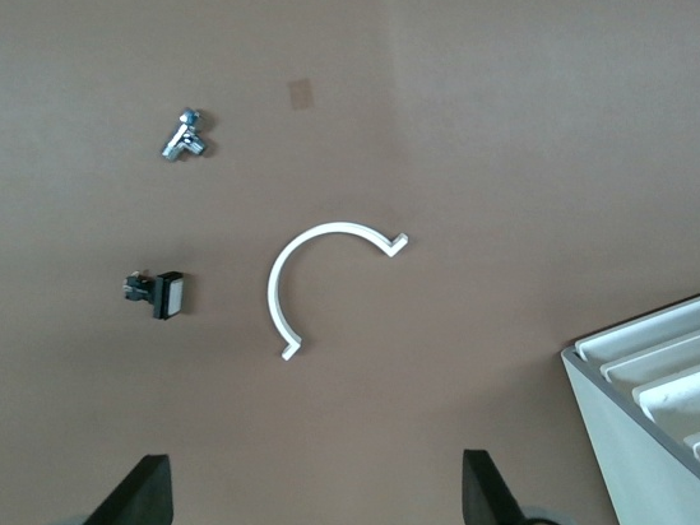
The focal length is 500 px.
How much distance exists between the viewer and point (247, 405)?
0.605 m

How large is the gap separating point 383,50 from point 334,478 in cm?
51.4

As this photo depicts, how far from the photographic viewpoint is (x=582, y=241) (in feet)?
1.845

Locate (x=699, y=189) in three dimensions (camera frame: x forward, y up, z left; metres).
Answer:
(0.550, 0.082, -0.391)

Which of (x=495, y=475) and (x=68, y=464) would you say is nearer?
(x=495, y=475)

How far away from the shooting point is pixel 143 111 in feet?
1.762

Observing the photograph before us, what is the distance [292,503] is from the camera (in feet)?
2.074

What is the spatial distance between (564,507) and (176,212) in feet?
2.008

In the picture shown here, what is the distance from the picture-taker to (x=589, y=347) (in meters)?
0.573

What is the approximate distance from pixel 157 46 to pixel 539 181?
0.437m

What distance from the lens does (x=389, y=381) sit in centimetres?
59.8

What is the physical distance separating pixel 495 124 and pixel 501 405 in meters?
0.335

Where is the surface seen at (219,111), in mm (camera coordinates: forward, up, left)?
(537, 163, 140)

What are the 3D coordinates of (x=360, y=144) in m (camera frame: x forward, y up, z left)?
(0.543, 0.128, -0.011)

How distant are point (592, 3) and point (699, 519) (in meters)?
0.485

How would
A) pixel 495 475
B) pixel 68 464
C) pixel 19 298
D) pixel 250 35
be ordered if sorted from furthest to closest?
pixel 68 464, pixel 19 298, pixel 250 35, pixel 495 475

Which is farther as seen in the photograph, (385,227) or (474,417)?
(474,417)

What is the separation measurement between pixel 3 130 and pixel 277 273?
337 mm

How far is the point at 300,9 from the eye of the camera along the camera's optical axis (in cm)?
51.7

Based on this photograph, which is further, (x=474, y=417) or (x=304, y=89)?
(x=474, y=417)

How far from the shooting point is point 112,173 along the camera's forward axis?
55.0cm

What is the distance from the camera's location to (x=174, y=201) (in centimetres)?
55.7

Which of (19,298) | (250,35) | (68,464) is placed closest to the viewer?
(250,35)
